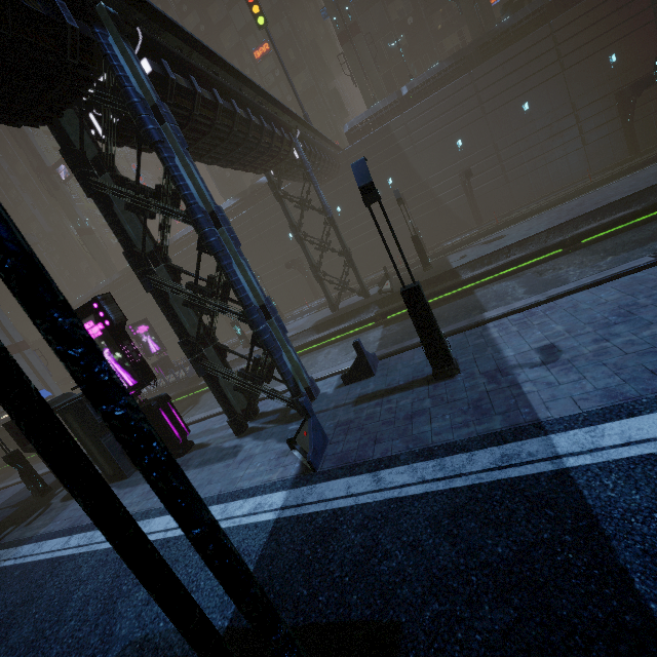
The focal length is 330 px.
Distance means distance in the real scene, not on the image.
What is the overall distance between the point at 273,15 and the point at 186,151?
4379cm

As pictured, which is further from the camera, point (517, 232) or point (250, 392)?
point (517, 232)

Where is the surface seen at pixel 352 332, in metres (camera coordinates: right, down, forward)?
(1.47, 0.22, 20.03)

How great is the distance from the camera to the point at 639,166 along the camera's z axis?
21109mm

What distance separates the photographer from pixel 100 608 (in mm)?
6398

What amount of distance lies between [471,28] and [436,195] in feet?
48.6

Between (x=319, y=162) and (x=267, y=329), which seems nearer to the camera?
(x=267, y=329)

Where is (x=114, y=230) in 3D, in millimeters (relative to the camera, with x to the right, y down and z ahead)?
(-6159, -2821, 9453)

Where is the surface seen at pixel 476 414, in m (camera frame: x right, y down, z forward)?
(2.93, 1.70, 6.50)

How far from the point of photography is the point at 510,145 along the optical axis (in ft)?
93.3

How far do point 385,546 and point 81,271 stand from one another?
71955 mm

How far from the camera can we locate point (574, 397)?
18.7 feet

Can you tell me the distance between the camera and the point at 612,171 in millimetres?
23688

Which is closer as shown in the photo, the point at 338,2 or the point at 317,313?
the point at 317,313

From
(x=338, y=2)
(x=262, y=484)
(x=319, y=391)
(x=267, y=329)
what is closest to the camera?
(x=262, y=484)

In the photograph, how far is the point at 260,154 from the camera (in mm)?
17406

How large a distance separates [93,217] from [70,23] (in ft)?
223

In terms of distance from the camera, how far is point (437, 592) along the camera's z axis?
12.8 feet

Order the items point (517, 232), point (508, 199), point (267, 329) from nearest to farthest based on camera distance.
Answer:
point (267, 329)
point (517, 232)
point (508, 199)

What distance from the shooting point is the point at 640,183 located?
1716 cm

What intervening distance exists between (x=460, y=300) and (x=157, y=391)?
83.6 ft

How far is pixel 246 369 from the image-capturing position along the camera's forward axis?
10039 millimetres

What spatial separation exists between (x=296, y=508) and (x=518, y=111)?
34.7m
